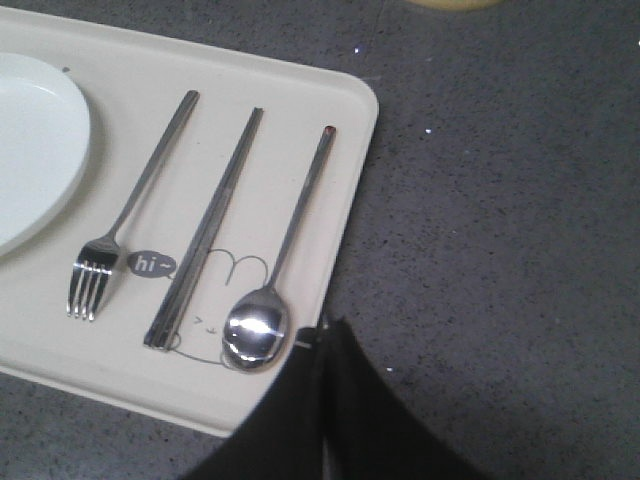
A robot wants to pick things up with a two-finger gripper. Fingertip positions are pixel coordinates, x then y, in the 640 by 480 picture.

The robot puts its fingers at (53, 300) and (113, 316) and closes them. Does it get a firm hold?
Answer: No

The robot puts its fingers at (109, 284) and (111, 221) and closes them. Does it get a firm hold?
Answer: No

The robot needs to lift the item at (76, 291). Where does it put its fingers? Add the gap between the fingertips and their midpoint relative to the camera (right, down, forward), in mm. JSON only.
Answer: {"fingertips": [[77, 244], [143, 260]], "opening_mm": 45, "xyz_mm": [-131, 15, 313]}

